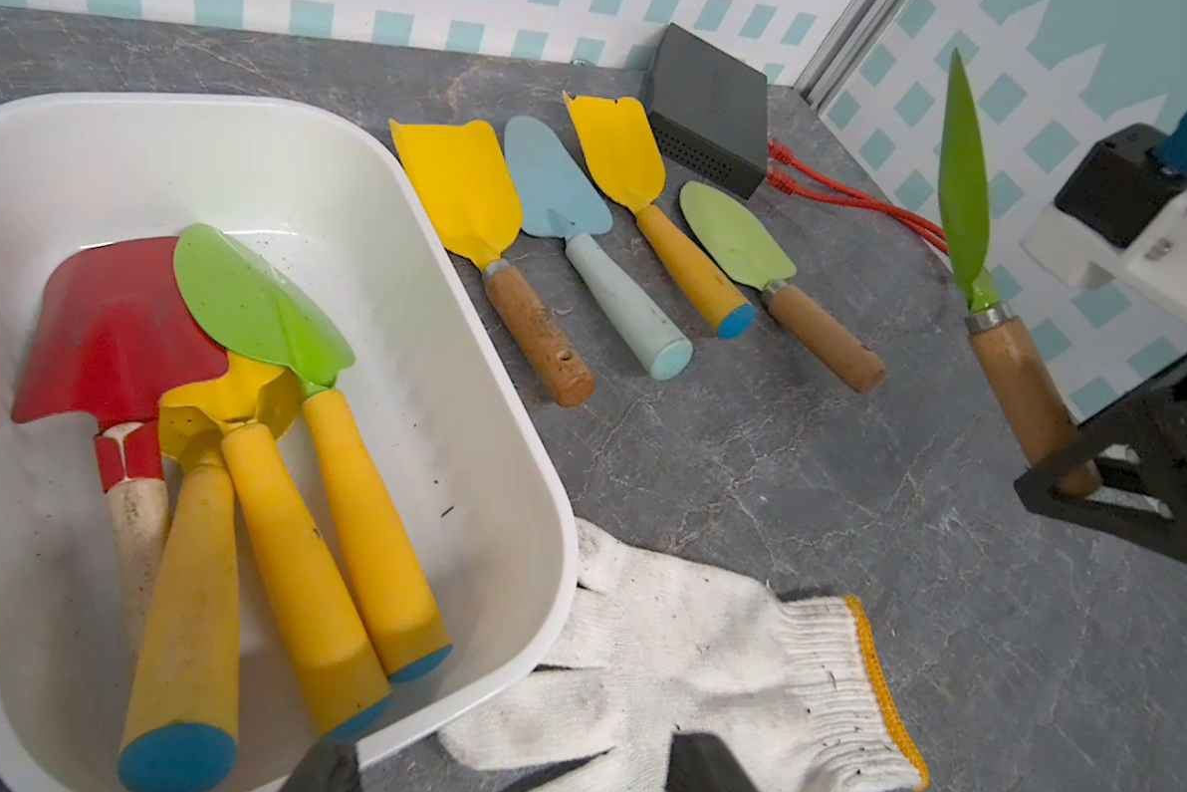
Q1. From the white storage box at (60, 175), how far is the bright green blade at (259, 316)?
A1. 9.1 cm

Q2. How far apart are the light blue shovel at (565, 212) and the red shovel at (119, 346) in real space, point to point?
A2. 26.4 cm

Q3. Distance of the red shovel at (119, 346) from the lens?
A3. 23.5 cm

